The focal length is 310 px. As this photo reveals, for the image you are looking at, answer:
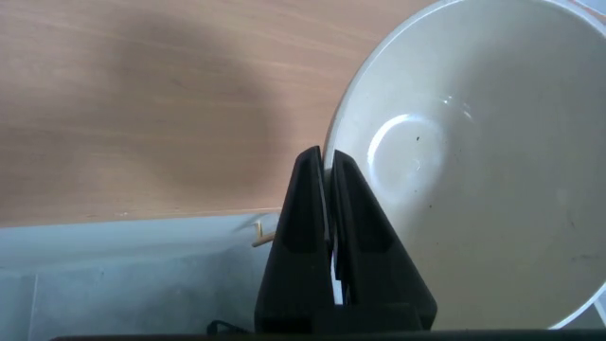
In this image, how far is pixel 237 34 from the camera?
28.8 cm

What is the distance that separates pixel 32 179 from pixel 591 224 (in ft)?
0.931

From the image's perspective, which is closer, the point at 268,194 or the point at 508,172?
the point at 508,172

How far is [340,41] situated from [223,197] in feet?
0.796

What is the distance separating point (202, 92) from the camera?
24.7 centimetres

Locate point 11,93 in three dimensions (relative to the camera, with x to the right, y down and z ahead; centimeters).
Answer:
(-17.6, -4.9, 18.5)

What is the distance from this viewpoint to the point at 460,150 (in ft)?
0.537

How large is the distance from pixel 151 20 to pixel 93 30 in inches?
1.79

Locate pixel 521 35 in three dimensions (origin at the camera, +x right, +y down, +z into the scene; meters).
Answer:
(0.093, -0.059, 0.128)

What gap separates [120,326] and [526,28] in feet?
3.192

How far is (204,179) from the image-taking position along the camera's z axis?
222 mm

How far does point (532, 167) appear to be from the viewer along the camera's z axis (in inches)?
5.96

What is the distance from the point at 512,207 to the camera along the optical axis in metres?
0.154

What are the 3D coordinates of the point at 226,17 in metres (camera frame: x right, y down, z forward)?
(-0.072, -0.148, 0.290)

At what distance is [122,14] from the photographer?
9.44 inches

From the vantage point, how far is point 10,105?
182mm

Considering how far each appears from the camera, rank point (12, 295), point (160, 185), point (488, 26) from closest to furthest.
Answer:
point (488, 26) → point (160, 185) → point (12, 295)

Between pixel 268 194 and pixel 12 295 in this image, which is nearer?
pixel 268 194

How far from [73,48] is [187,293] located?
800mm

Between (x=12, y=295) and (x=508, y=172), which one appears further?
(x=12, y=295)

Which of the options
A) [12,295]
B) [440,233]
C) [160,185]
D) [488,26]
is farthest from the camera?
[12,295]

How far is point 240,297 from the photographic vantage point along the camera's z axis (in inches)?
36.45
